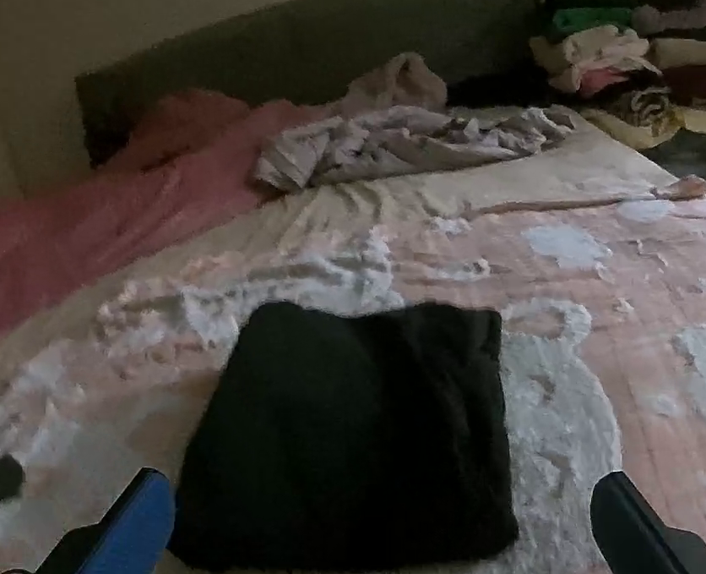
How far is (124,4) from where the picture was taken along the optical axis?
2135 millimetres

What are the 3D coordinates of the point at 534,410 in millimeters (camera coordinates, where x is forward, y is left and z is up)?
(328, -123, -82)

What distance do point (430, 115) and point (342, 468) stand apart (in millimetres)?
1105

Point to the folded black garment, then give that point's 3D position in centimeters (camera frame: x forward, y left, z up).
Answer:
(354, 438), at (27.4, 0.0, -8.2)

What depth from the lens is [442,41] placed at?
1.890 meters

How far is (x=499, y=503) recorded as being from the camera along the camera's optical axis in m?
0.231

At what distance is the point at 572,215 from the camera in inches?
25.94

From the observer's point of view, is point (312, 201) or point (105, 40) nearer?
point (312, 201)

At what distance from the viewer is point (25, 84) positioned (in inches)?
91.14

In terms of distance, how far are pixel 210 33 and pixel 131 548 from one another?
7.759ft

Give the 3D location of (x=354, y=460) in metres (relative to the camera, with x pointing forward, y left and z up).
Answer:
(0.262, 0.000, -0.091)

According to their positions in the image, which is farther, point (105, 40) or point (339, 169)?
point (105, 40)

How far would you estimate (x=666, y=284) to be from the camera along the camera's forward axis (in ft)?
1.427

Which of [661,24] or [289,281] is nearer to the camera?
[289,281]

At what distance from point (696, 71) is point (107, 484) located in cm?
184.3

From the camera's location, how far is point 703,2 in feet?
4.294

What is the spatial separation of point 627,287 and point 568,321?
8.9cm

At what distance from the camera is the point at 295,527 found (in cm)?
23.8
